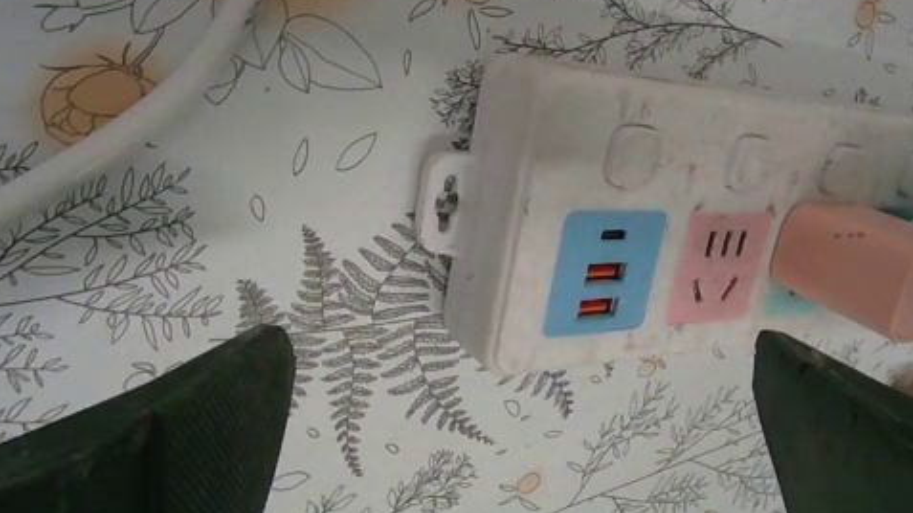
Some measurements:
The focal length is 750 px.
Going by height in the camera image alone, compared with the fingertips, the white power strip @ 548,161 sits higher.
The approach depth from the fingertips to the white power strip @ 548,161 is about 4 cm.
